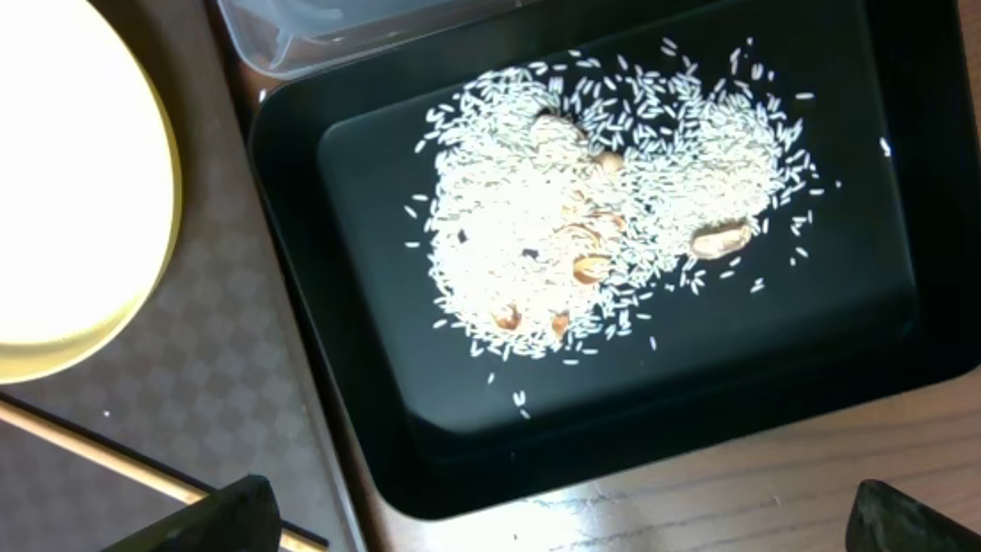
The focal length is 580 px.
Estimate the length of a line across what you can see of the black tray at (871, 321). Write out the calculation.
True size ~ 27.7 cm
Edges: (301, 314), (973, 127)
Apparent size = sqrt((973 - 301)**2 + (314 - 127)**2) = 698 px
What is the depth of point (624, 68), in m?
0.251
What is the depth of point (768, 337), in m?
0.274
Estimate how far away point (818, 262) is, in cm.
26.7
